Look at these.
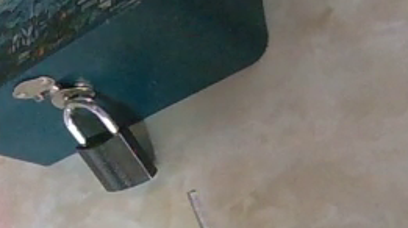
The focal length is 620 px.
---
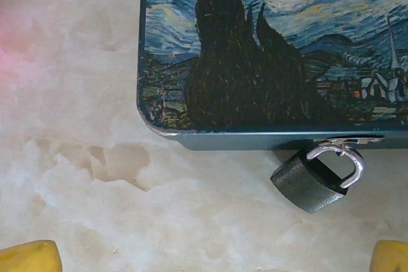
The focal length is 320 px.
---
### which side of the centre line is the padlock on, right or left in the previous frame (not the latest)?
left

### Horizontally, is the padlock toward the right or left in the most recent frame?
right

